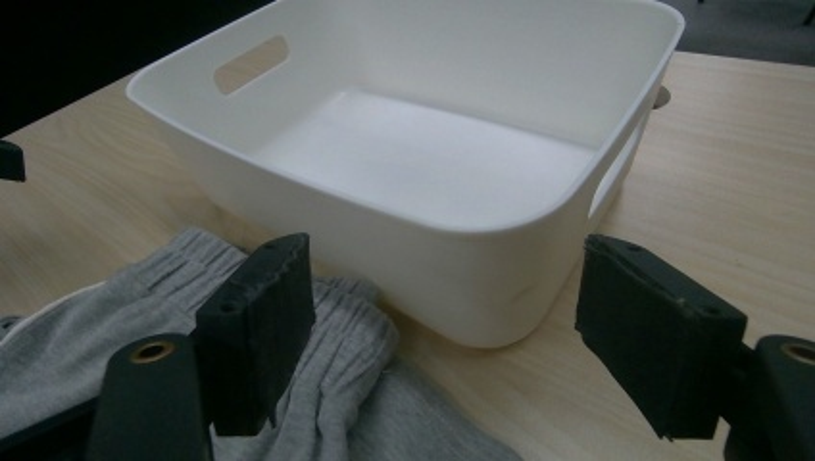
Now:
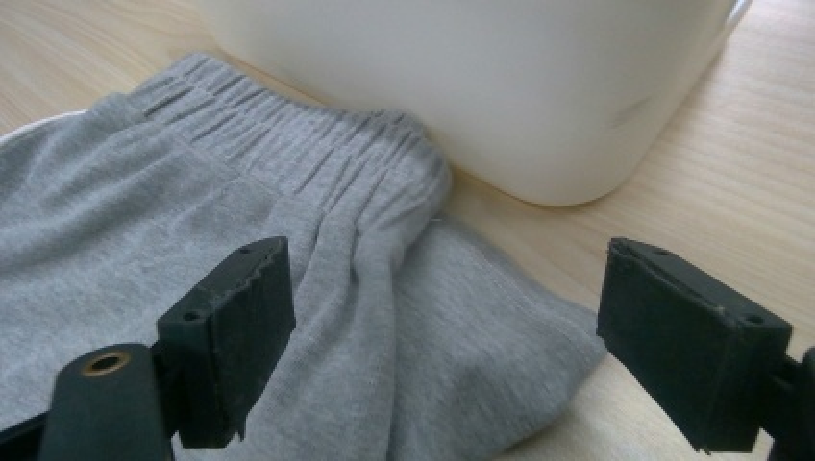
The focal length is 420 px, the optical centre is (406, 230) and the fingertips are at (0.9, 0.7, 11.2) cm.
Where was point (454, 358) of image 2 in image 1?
out of view
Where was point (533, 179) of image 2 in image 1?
[463, 331]
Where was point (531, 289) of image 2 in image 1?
[464, 428]
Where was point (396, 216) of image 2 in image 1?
[351, 379]
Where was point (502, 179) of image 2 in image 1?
[441, 328]
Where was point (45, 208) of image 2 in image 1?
[60, 374]
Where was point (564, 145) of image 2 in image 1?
[479, 312]
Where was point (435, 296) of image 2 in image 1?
[384, 444]
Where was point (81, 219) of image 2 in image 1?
[92, 385]
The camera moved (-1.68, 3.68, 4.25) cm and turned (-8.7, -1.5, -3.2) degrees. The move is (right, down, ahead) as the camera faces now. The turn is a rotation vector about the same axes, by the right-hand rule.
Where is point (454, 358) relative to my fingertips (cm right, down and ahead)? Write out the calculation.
In image 1: out of view, so can't triangulate
Depth by eye: about 10.1 cm
Right of the camera = (x - centre x) * depth / focal length = (454 - 406) * 10.1 / 420 = 1.2 cm
Down from the camera = (y - centre y) * depth / focal length = (358 - 230) * 10.1 / 420 = 3.1 cm
From the fingertips = (right, down, depth) - fingertips = (1.2, 3.1, 10.1) - (0.9, 0.7, 11.2) = (0.3, 2.4, -1.1) cm
Between the fingers? no
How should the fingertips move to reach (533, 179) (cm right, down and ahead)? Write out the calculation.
In image 1: (463, 331)
Lens distortion: small
With the camera's turn undone = (463, 331) rotated by (8.7, 1.5, 3.2) degrees = (469, 269)
Disparity in y = 269 - 179 = 90 px
Pixels from centre = 269 - 230 = 39 px
Depth = (focal length * move down - pixels from centre * move ahead) / disparity = (420 * 3.68 - 39 * 4.25) / 90 = (1545.6 - 165.75) / 90 = 1379.85 / 90 = 15.3 cm
Right of the camera = (x - centre x) * depth / focal length = (533 - 406) * 15.3 / 420 = 4.6 cm
Down from the camera = (y - centre y) * depth / focal length = (179 - 230) * 15.3 / 420 = -1.9 cm
From the fingertips = (right, down, depth) - fingertips = (4.6, -1.9, 15.3) - (0.9, 0.7, 11.2) = (3.7, -2.6, 4.1) cm
Between the fingers? no
